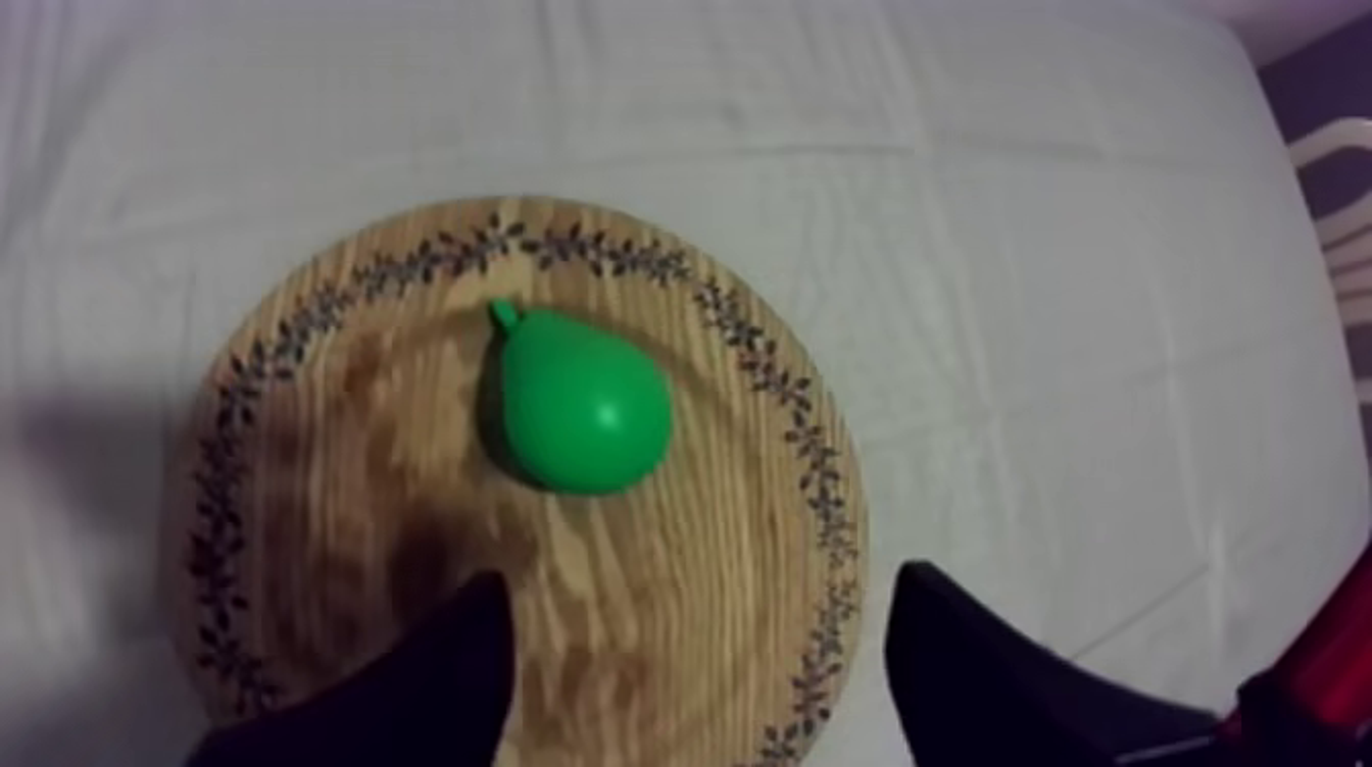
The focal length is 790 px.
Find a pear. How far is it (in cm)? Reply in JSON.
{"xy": [578, 400], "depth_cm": 31.3}
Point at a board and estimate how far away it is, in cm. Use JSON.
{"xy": [674, 592], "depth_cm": 35.4}
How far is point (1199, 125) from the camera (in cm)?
65.7
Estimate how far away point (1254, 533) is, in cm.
56.5
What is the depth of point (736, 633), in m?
0.360
